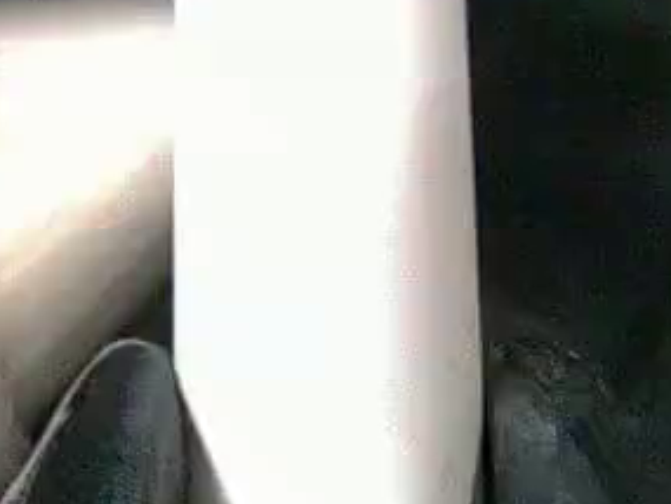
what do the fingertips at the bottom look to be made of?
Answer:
They look like dark rubber or plastic.
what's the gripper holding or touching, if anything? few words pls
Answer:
Seemingly a glaring white, smooth piece
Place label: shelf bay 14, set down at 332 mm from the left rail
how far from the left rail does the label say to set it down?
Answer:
The label says 332 mm from the left rail.
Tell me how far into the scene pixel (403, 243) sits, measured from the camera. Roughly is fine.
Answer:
Around 4 inches
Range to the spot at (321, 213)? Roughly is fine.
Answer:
Around 4 inches
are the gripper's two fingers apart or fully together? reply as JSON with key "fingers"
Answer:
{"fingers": "apart"}
